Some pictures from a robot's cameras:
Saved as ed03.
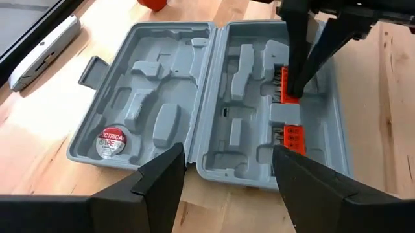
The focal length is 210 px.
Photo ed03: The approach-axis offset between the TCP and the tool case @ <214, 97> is 0.120 meters.
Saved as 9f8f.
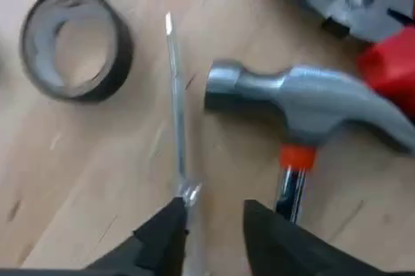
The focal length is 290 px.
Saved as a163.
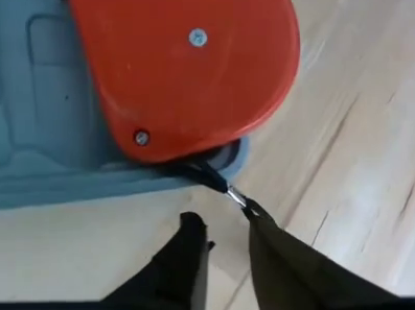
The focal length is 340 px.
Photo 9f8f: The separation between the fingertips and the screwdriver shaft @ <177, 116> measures 0.042 meters.
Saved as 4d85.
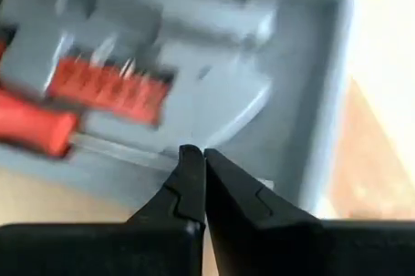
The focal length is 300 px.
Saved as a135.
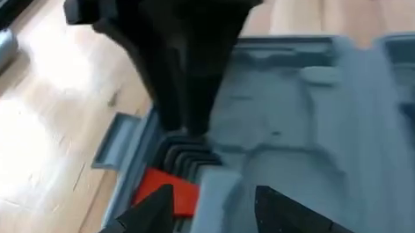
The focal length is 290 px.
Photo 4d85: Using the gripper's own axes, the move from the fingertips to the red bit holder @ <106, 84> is 0.042 meters to the left, 0.021 meters up and 0.029 meters forward.
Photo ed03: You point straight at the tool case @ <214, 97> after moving 0.005 meters to the left and 0.000 meters up.
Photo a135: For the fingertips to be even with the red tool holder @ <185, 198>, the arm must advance 0.040 meters.
